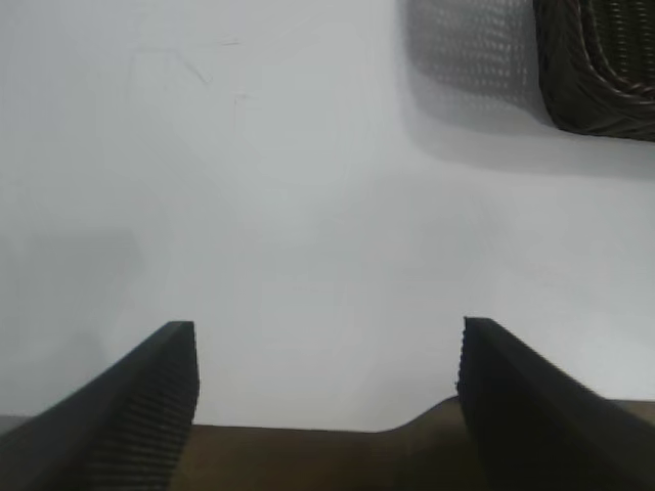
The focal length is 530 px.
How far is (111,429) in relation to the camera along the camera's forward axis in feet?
0.241

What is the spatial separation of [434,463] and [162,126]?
269mm

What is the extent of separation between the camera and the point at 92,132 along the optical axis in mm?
346

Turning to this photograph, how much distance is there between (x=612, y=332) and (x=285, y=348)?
20.4 cm

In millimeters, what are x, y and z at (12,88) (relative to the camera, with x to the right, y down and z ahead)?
(-211, -95, 351)

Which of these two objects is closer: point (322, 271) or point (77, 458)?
point (77, 458)

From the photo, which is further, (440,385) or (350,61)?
(350,61)

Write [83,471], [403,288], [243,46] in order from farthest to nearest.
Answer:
[243,46], [403,288], [83,471]

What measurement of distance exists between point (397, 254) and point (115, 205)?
0.180 m

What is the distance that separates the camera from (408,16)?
395 mm

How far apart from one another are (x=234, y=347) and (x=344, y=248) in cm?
9.0

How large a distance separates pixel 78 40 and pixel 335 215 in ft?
0.708

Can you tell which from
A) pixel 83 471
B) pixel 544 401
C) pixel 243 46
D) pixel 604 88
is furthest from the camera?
pixel 243 46

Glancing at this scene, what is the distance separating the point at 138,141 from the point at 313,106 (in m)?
0.118

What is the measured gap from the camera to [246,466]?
0.956 feet

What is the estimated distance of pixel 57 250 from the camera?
0.320 metres

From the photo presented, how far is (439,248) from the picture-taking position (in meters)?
0.341

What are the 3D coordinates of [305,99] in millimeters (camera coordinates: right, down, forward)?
(-19, -92, 366)

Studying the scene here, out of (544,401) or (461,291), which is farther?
(461,291)

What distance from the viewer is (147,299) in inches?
12.43

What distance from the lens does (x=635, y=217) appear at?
35.8 centimetres

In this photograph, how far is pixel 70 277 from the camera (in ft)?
1.035

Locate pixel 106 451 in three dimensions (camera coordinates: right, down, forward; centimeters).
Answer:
(-3.0, 2.9, 7.0)
